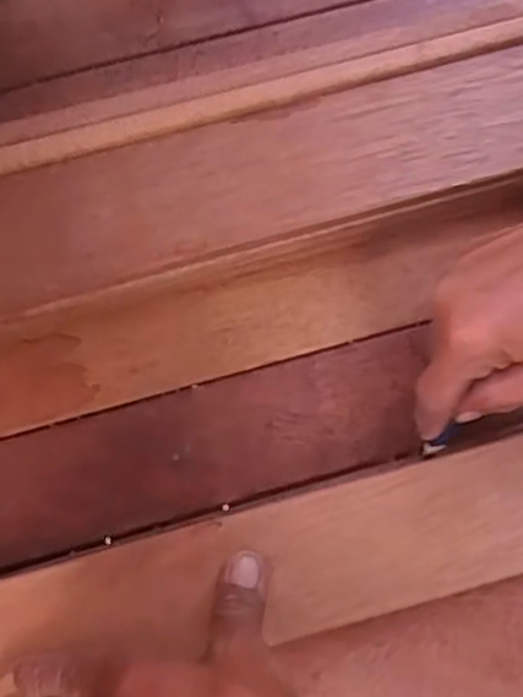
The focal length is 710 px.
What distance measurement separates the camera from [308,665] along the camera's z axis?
1.191 ft

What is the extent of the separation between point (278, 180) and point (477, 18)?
0.130 m

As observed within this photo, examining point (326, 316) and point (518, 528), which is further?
point (326, 316)

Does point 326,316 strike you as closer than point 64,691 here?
No

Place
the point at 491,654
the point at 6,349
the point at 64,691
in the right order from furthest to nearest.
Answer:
1. the point at 6,349
2. the point at 491,654
3. the point at 64,691

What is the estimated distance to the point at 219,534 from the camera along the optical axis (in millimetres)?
351

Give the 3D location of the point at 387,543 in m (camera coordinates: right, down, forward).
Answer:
(0.062, 0.096, 0.348)

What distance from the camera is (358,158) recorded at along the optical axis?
0.346 metres

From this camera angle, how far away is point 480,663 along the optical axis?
357mm

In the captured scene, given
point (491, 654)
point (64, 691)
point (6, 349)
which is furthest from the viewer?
point (6, 349)

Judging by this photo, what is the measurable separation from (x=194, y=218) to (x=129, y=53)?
0.471 feet

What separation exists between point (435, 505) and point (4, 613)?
0.704ft

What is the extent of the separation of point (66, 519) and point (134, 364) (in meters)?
0.089

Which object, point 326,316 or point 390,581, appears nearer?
point 390,581

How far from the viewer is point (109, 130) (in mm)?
345

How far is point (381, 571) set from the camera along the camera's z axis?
0.346 metres

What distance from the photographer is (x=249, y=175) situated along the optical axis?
13.59 inches

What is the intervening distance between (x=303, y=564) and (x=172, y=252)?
164 millimetres

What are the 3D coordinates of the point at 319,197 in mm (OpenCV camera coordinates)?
(28, -74, 343)

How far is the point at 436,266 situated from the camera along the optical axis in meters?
0.393

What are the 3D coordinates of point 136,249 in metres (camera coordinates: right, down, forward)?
(-0.060, -0.048, 0.343)

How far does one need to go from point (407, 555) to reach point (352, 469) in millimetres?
52

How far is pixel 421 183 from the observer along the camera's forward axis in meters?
0.343
